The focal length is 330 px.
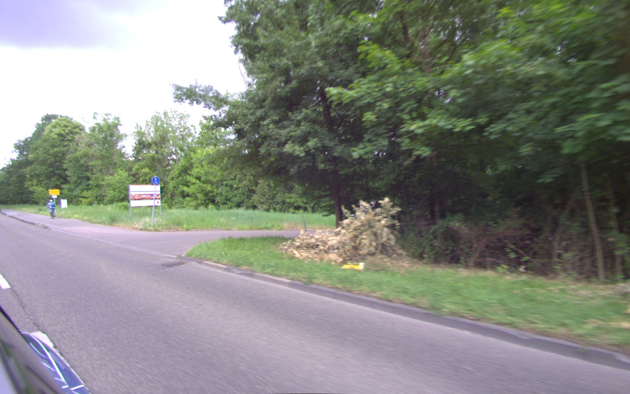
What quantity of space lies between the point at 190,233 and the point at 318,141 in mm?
10746

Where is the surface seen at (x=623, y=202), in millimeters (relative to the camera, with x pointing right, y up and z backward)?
(5359, -114, -5602)

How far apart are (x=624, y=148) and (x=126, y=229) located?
2014 centimetres

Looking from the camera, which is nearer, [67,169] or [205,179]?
[205,179]

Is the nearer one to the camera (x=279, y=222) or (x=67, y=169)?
(x=279, y=222)

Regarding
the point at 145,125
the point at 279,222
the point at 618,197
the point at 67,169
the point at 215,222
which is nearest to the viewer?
the point at 618,197

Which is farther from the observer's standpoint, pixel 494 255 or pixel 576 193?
pixel 494 255

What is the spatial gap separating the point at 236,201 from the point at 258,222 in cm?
1756

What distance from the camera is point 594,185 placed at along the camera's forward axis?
6.04 meters

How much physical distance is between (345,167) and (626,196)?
6316 millimetres

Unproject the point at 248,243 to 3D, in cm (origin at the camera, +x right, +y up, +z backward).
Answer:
(-181, -137, -963)

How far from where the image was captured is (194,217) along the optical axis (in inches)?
871

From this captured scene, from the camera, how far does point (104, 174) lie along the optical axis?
203 ft

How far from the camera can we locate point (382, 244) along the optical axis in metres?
7.25

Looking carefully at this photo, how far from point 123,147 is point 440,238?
267 feet

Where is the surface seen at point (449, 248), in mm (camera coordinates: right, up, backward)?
(3693, -1359, -8711)

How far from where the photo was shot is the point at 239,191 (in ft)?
124

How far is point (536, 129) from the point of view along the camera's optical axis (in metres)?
5.62

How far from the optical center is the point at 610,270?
623 cm

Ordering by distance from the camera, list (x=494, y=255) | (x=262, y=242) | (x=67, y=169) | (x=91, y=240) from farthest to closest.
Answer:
(x=67, y=169), (x=91, y=240), (x=262, y=242), (x=494, y=255)

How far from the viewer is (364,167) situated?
1224 centimetres

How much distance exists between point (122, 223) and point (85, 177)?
5964 cm

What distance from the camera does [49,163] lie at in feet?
242
